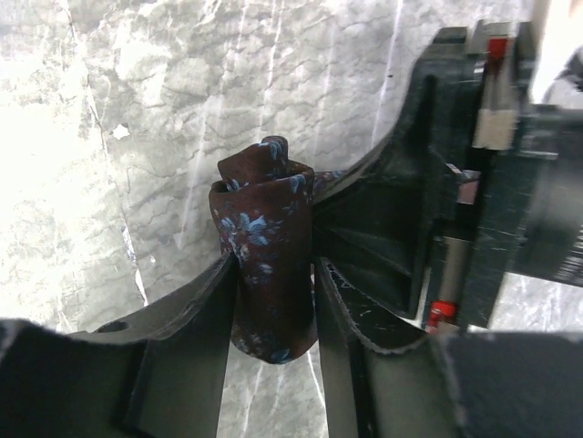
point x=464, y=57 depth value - 3.5 inches
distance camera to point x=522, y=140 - 3.1 inches
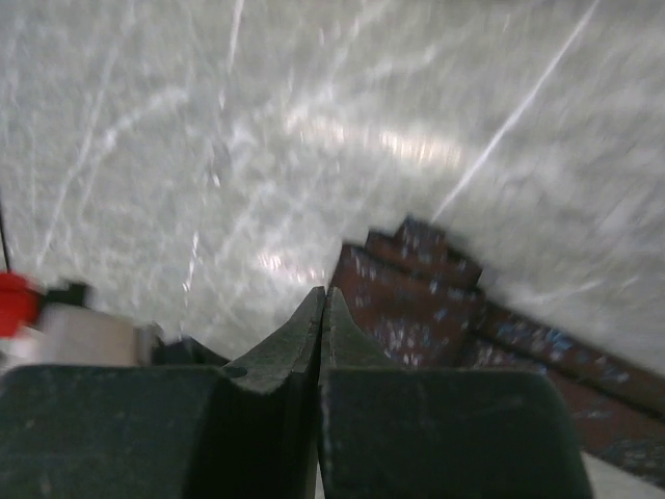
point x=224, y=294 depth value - 11.8 inches
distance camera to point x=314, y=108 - 10.1 inches
